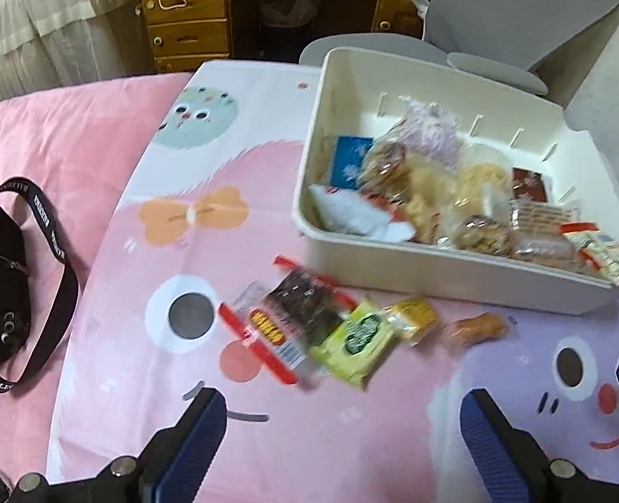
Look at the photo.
**Question:** Find the depth of point x=131, y=294. No need to be exact.
**Answer:** Around 300 mm

**Question:** Range to point x=571, y=198? No need to be exact.
**Answer:** Around 351 mm

**Question:** Check which of point x=231, y=171 and point x=196, y=337 is farther from the camera.
**Answer:** Point x=231, y=171

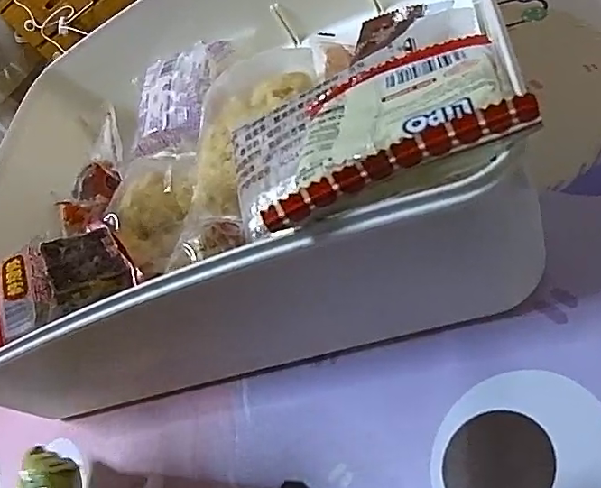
**Question:** Find the depth of point x=147, y=465. No need to be exact.
**Answer:** Around 253 mm

**Question:** Range to point x=437, y=68? No need to be exact.
**Answer:** Around 161 mm

**Question:** Check which of point x=456, y=426 and point x=253, y=393 is farther from the camera.
**Answer:** Point x=253, y=393

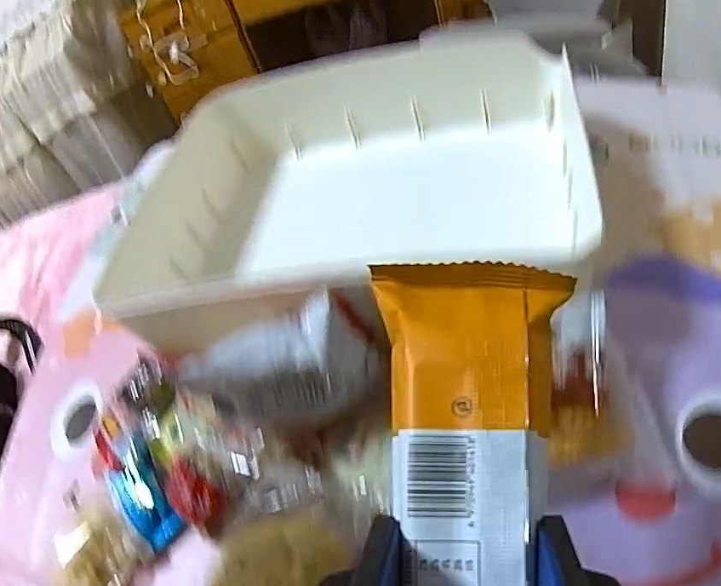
**Question:** Find the depth of point x=432, y=345. No need to be exact.
**Answer:** Around 125 mm

**Question:** Range to point x=265, y=154? No need to be exact.
**Answer:** Around 505 mm

**Question:** Check which of point x=375, y=465 and point x=516, y=267 is farther from the camera.
**Answer:** Point x=375, y=465

